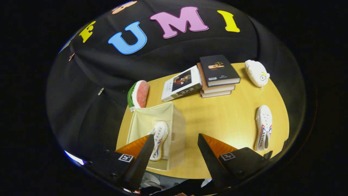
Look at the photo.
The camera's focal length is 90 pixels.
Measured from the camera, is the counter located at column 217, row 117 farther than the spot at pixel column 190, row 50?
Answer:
no
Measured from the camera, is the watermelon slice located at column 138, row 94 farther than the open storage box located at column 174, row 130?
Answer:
yes
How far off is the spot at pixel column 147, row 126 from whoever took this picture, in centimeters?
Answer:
39 centimeters
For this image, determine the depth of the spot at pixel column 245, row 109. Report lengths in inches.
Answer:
14 inches
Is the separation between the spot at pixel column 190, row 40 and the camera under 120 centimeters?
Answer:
yes
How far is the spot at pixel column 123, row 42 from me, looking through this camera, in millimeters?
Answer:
471 millimeters
